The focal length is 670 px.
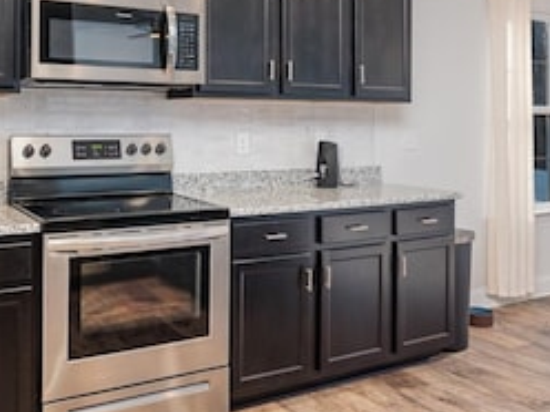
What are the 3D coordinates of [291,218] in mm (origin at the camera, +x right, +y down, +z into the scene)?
(71, 44, 3158)

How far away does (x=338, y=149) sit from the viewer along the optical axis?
399cm

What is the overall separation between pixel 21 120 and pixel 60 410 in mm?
1260

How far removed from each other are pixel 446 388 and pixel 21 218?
2.23m

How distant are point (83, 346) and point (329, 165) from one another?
178 cm

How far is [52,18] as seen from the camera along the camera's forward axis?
2591 mm

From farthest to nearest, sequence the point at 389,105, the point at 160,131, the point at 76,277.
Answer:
the point at 389,105 > the point at 160,131 > the point at 76,277

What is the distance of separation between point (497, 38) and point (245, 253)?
2.76 meters

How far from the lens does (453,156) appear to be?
15.4 feet

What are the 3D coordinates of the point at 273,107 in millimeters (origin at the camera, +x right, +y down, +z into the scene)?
(-13, -579, 3799)

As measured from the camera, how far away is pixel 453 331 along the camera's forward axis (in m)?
3.94

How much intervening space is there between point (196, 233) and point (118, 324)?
0.47 m

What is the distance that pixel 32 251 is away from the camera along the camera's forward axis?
2493 millimetres

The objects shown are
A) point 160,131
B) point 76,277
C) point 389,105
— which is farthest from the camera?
point 389,105

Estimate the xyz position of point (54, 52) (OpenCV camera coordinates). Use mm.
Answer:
(-899, -629, 2607)

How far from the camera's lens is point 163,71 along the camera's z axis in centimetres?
289

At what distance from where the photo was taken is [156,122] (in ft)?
11.0

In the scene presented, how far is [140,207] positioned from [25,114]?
2.35 feet

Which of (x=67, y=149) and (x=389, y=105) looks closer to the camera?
(x=67, y=149)

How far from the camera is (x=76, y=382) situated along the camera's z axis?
2614mm

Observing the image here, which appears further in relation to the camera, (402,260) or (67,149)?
(402,260)

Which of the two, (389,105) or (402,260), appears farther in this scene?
(389,105)

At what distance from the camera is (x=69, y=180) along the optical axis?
3.03m
